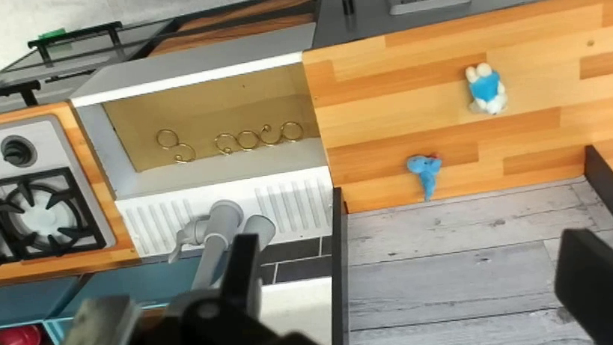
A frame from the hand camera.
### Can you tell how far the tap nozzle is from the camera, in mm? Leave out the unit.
702

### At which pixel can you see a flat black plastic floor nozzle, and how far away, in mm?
No flat black plastic floor nozzle visible.

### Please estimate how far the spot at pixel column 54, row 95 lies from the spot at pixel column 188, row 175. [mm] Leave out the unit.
219

